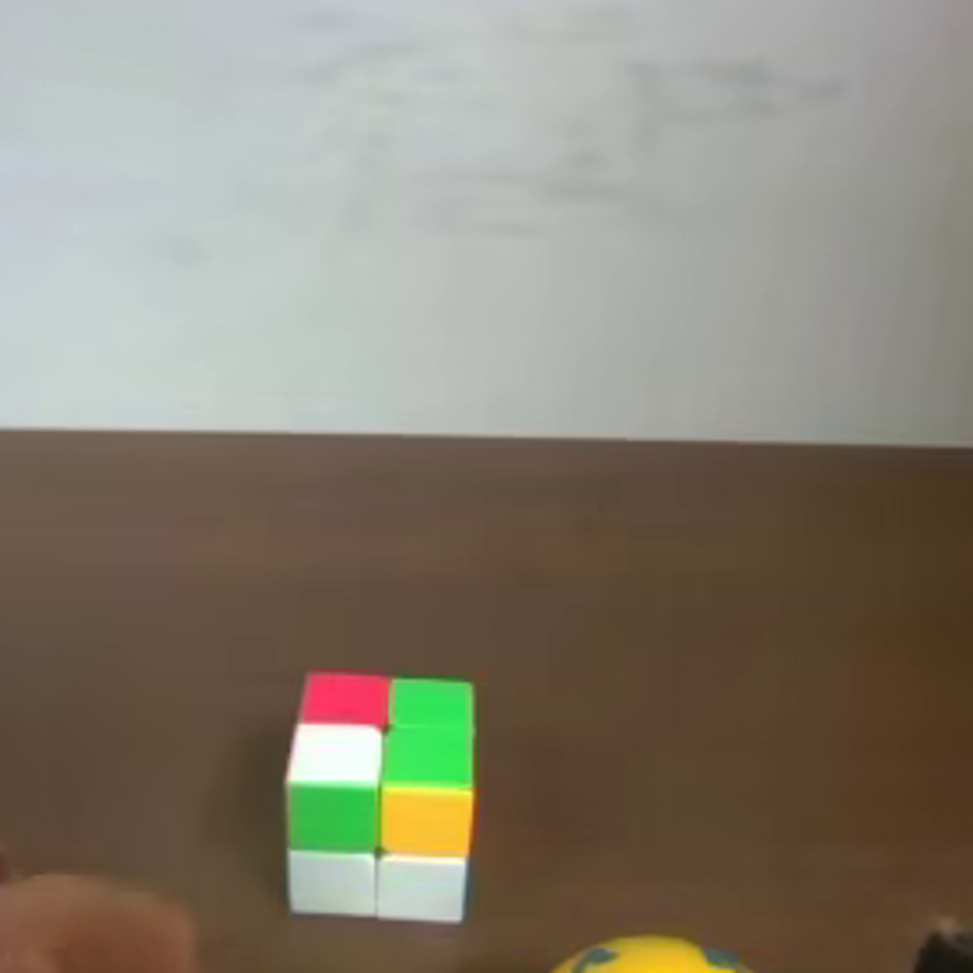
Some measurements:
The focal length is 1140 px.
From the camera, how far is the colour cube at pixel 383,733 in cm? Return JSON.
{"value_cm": 31.1}
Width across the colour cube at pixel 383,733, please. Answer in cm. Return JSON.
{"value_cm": 4.9}
